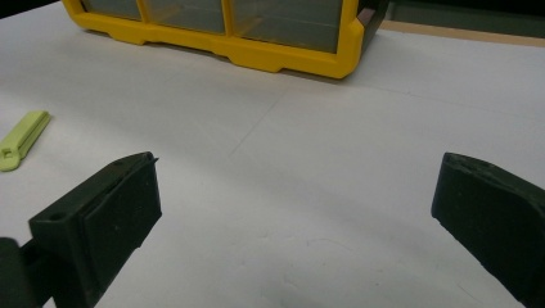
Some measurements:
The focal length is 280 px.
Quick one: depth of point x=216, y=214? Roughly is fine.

17 centimetres

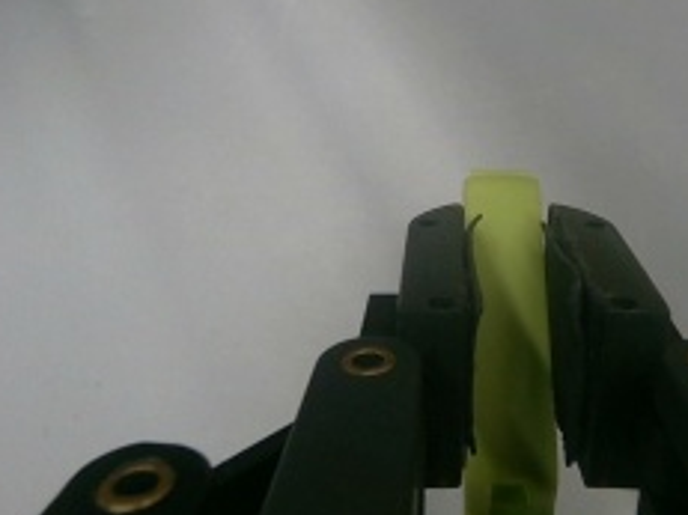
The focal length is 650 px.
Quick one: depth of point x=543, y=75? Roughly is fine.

17 centimetres

